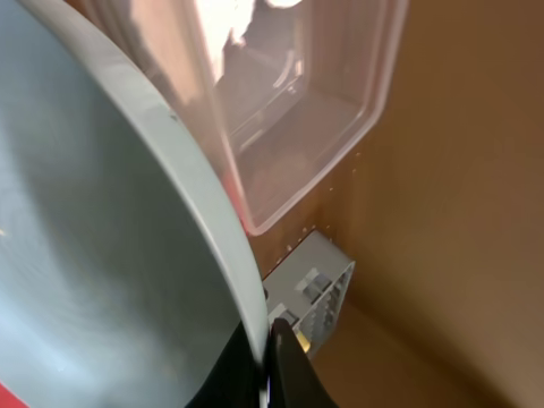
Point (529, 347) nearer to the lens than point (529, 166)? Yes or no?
no
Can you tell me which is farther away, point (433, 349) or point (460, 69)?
point (433, 349)
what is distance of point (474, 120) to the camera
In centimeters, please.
49.8
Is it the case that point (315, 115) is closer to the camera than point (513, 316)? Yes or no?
yes
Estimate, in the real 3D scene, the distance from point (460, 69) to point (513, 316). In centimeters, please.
49.3
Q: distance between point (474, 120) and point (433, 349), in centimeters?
69.7
